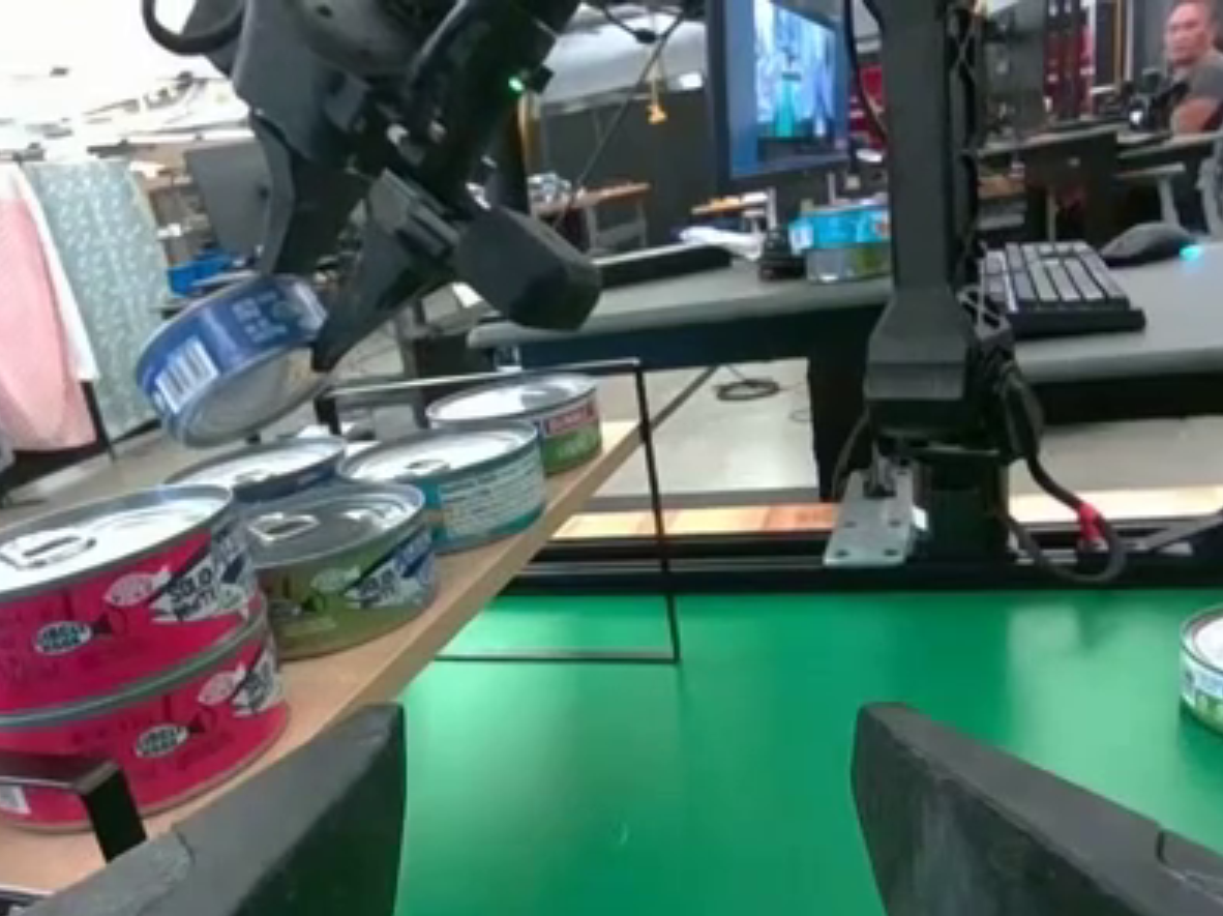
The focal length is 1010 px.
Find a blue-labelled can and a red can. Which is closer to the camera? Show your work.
Blue-labelled can: at (228, 374), depth: about 39.4 cm
Red can: at (103, 591), depth: about 22.9 cm
Compare the depths: 22.9 < 39.4
Closer to the camera: red can
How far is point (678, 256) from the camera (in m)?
1.167
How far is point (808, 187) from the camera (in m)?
1.087
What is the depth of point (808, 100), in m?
1.091
